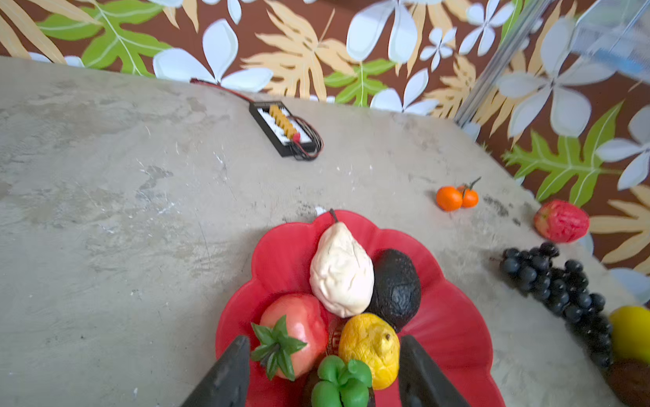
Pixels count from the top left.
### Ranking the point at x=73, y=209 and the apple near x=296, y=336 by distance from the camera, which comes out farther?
It would be the point at x=73, y=209.

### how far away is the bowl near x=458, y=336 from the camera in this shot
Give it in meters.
Somewhere near 0.274m.

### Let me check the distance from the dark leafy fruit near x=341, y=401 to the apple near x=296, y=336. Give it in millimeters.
Somewhere around 51mm.

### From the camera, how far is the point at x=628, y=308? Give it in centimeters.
Around 36.7cm.

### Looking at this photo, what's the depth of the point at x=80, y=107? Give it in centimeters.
37.9cm or so.

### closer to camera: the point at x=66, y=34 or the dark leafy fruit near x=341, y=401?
Should be the dark leafy fruit near x=341, y=401.

